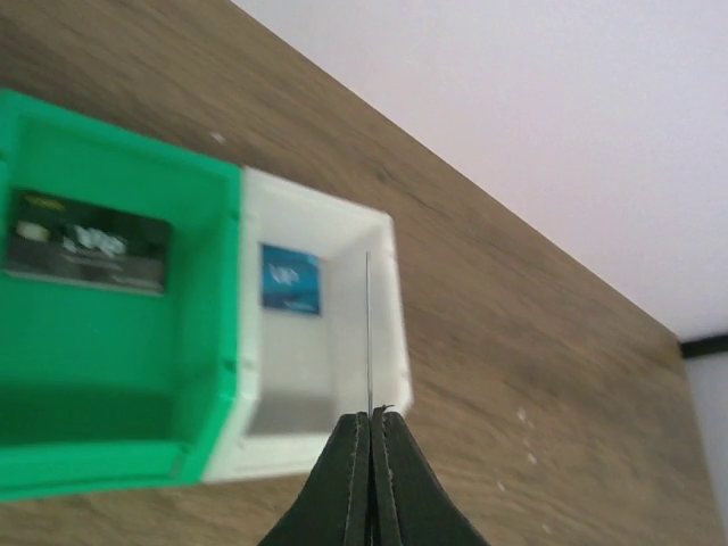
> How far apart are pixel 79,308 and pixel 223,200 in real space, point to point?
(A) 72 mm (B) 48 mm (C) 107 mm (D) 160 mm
C
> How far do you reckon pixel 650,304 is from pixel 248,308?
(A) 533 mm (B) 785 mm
B
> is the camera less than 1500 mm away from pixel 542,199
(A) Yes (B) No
A
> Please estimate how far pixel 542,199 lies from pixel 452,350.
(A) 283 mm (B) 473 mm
A
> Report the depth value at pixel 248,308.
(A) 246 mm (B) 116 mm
A
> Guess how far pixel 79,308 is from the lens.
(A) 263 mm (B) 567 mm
A
